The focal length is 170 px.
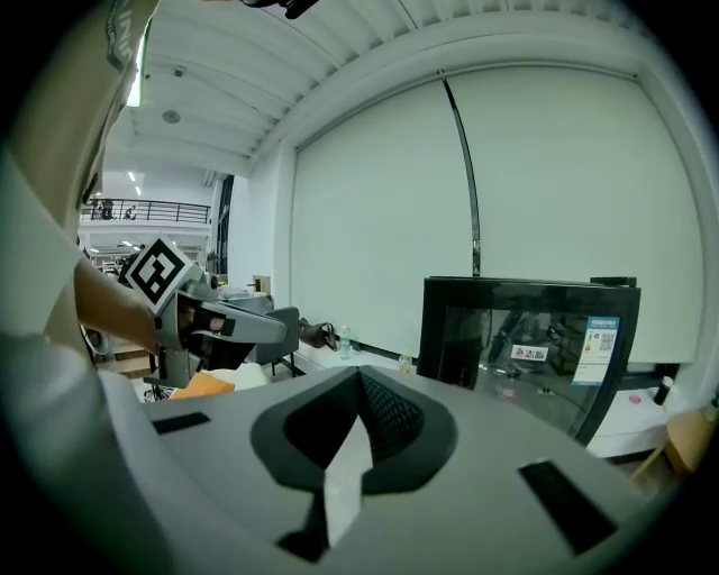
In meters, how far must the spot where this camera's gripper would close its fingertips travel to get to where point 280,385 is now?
0.05

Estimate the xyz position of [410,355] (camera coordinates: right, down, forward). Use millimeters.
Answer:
(303, 437, 945)

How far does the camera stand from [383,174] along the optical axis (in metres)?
1.07

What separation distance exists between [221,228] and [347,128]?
17.943ft

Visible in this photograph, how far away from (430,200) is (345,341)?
1104mm

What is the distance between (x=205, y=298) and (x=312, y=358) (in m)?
1.33

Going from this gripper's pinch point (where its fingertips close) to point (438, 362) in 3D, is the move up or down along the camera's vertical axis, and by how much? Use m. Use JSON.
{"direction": "down", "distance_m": 0.089}

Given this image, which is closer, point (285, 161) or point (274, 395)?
point (274, 395)

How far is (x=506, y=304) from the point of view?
0.21 m

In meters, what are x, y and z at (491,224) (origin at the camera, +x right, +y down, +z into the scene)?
(0.706, -0.314, 0.749)

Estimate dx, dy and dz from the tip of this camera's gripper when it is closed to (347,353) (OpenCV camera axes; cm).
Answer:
(-8.6, 48.5, 112.1)

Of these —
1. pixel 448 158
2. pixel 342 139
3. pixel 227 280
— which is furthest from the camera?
pixel 227 280

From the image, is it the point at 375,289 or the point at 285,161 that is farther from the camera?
the point at 285,161

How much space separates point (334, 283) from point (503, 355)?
4.211ft

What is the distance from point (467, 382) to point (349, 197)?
4.449 ft

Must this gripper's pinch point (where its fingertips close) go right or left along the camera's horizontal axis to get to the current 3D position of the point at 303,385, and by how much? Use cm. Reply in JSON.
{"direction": "left", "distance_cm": 2.2}

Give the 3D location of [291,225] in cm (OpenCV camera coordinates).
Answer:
(-76.5, -64.2, 176.8)

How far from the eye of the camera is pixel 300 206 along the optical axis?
65.38 inches

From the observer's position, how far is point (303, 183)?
162.5cm

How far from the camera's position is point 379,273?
1146mm

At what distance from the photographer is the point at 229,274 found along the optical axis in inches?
114.19

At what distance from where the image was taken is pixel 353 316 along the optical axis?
1300 mm

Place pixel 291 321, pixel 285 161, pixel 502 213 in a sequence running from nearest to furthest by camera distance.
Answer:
pixel 502 213
pixel 291 321
pixel 285 161

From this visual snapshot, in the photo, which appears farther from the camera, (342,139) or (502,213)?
(342,139)

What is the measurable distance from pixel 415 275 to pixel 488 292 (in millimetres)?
791

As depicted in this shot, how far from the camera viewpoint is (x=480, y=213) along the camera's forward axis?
2.562 ft

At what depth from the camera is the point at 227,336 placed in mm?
163
